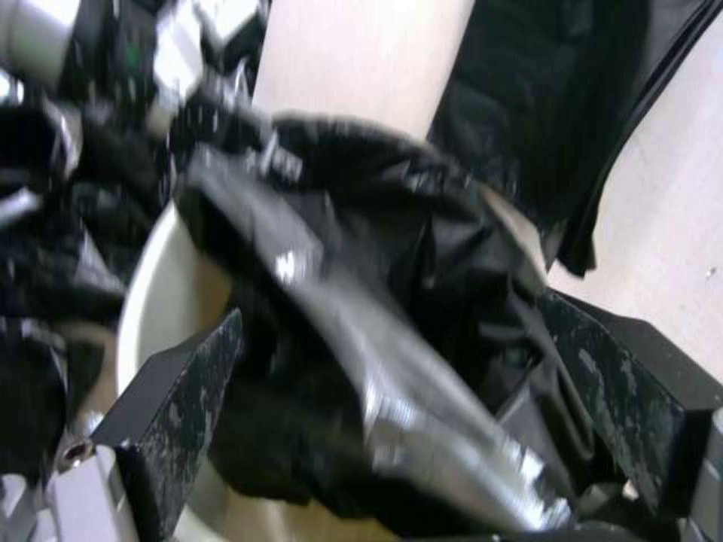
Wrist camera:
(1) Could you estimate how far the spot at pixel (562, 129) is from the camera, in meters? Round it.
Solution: About 0.40 m
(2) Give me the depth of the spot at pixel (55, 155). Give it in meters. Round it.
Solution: About 0.48 m
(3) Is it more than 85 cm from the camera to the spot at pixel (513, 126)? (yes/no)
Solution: No
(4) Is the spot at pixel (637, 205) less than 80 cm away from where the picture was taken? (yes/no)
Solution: Yes
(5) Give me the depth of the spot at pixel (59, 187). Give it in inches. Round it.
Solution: About 19 in
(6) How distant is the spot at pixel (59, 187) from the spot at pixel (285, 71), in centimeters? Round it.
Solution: About 42 cm
